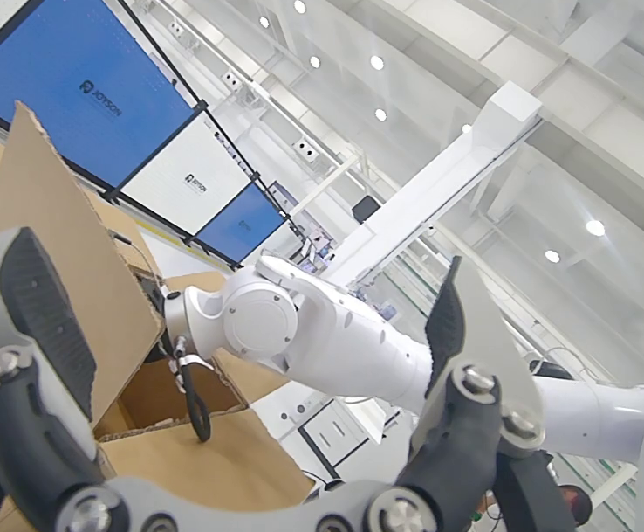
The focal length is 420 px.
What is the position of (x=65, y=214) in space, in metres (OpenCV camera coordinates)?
(-0.180, -0.036, 0.267)

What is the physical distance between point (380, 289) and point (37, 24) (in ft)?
20.44

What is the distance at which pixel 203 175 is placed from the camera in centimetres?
389.8

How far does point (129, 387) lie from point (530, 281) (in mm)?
7215

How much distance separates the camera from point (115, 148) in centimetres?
289.9

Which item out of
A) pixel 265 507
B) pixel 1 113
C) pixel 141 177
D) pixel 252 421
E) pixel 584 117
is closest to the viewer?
pixel 265 507

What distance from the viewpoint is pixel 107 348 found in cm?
25.8

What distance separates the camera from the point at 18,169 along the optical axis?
0.29 metres

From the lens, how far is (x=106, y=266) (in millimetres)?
254

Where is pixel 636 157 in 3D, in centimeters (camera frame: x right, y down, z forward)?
(325.8, -113.0, 469.8)

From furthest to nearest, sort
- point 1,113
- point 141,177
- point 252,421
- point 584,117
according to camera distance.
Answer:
point 584,117
point 141,177
point 1,113
point 252,421

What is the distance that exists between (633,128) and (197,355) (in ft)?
18.77

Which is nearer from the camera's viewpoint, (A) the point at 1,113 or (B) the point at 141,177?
(A) the point at 1,113

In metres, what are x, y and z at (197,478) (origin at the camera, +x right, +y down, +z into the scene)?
(-0.098, 0.170, 0.328)

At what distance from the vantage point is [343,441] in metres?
3.25

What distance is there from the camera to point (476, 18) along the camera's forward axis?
16.510ft

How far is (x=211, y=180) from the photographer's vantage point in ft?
13.26

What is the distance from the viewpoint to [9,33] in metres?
1.85

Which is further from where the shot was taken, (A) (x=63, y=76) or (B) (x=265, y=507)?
(A) (x=63, y=76)

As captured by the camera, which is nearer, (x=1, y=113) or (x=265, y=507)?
(x=265, y=507)

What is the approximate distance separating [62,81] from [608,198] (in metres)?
5.97

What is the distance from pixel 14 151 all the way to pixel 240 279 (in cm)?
23.6

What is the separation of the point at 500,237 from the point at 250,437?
7.29m
